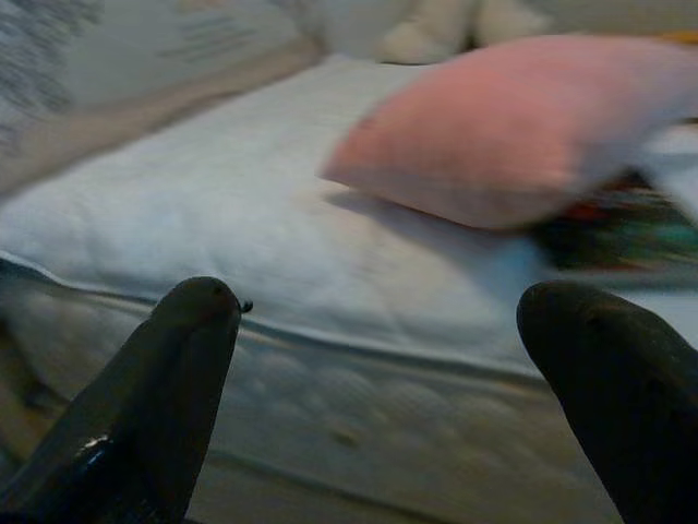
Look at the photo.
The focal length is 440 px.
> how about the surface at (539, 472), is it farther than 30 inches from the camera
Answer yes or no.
no
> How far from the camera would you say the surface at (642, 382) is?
around 2.6 inches
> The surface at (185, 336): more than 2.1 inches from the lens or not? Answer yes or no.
yes
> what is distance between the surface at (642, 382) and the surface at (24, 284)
around 25.7 inches
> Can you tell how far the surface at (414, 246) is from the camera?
around 16.8 inches
